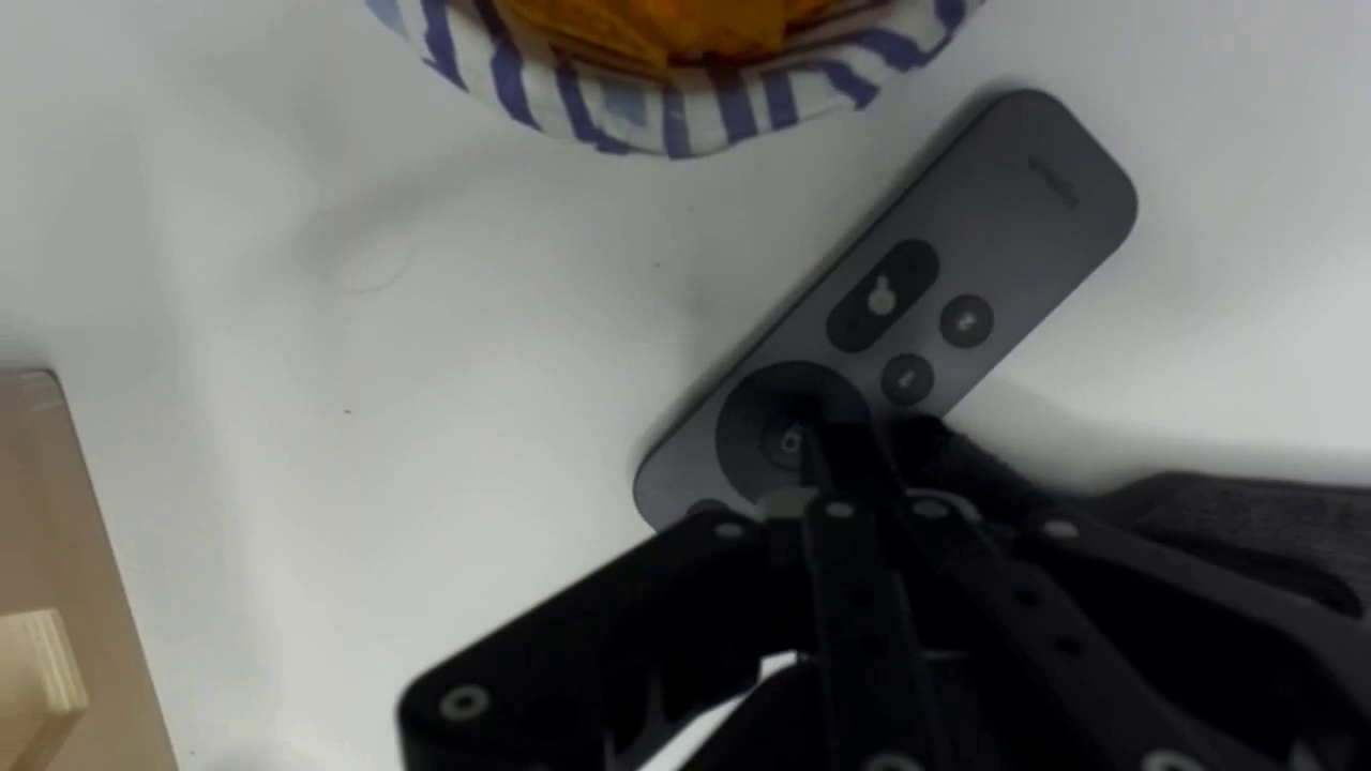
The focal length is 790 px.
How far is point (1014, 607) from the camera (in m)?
0.095
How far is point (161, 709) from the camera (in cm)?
21.6
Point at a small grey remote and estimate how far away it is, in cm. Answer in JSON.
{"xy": [1028, 182], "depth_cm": 18.7}
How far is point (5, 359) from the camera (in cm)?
19.6
